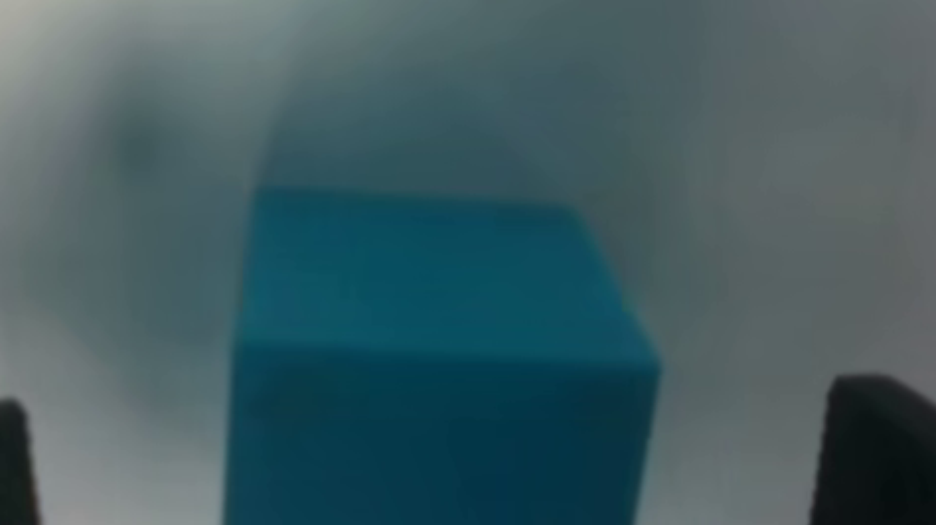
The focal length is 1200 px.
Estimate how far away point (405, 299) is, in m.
0.12
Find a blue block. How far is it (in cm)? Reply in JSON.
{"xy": [445, 372], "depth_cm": 11.1}
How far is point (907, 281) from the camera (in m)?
0.16
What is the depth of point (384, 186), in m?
0.15
